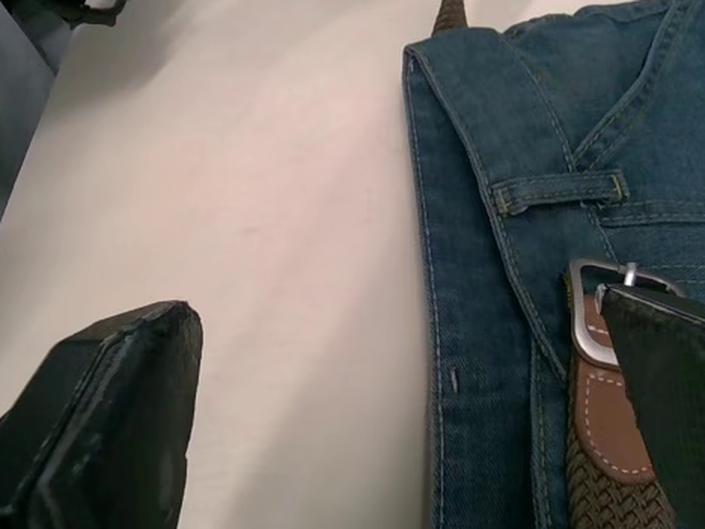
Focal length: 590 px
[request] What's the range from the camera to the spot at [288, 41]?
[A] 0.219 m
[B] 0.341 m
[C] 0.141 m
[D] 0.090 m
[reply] [B]
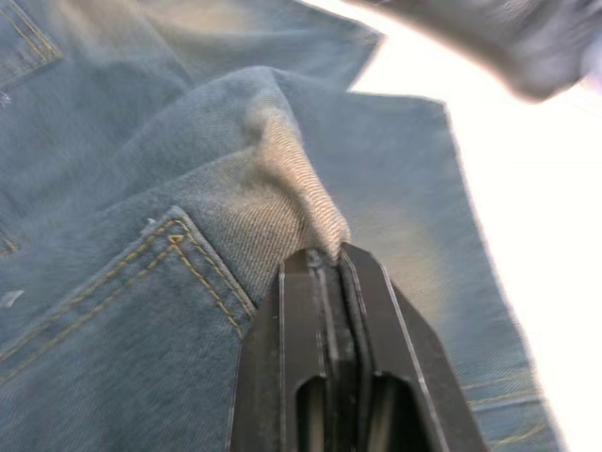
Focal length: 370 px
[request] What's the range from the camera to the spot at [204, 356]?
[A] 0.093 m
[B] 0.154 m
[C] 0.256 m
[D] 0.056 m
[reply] [A]
